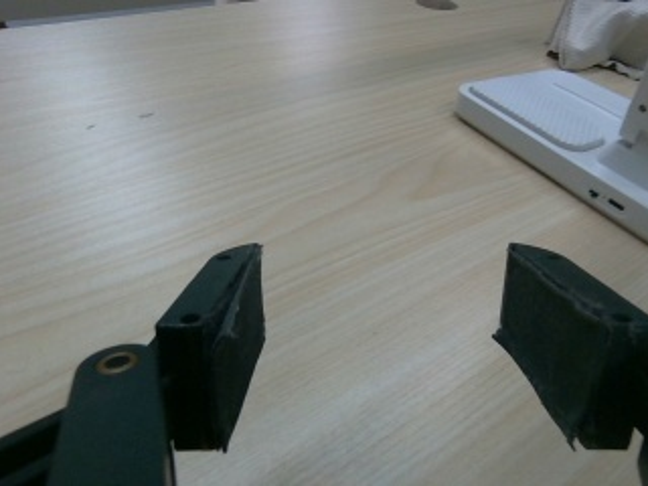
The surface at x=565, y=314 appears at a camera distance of 0.08 m.
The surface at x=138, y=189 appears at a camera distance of 0.23 m.
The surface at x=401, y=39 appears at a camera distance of 0.41 m.
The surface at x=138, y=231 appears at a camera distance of 0.21 m.
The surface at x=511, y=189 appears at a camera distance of 0.24 m.
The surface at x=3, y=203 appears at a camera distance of 0.22 m.
